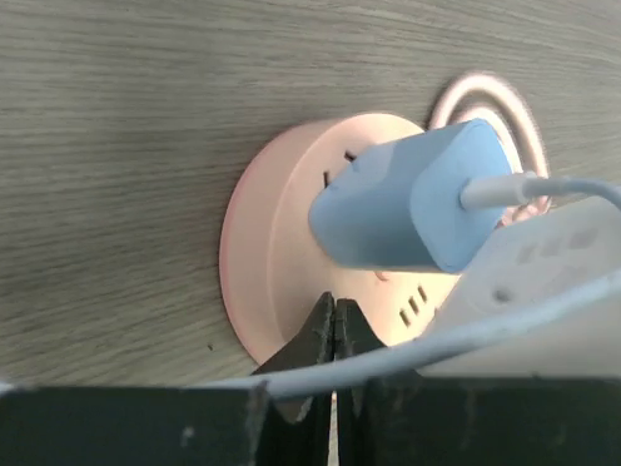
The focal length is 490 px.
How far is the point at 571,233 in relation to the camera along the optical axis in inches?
4.03

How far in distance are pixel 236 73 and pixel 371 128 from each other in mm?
47

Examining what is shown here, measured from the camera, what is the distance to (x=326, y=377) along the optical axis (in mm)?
82

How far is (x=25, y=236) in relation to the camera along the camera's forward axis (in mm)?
125

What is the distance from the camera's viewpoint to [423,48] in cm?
22.7

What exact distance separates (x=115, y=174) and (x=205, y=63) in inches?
1.76

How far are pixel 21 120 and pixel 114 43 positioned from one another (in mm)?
32

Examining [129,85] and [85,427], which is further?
[129,85]

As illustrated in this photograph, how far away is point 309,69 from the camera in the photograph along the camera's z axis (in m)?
0.182

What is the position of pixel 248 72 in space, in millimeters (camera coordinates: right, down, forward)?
(-20, -53, 165)

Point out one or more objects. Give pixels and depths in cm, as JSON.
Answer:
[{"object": "blue plug", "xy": [403, 201], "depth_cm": 11.8}]

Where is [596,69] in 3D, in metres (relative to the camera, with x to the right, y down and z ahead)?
(0.229, -0.131, 0.378)

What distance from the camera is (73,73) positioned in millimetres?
130

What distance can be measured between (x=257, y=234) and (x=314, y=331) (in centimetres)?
4.1

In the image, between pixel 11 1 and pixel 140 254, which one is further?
pixel 140 254

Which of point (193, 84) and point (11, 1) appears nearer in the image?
point (11, 1)

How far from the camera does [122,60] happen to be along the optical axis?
13.8 centimetres

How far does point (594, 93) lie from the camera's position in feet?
1.242
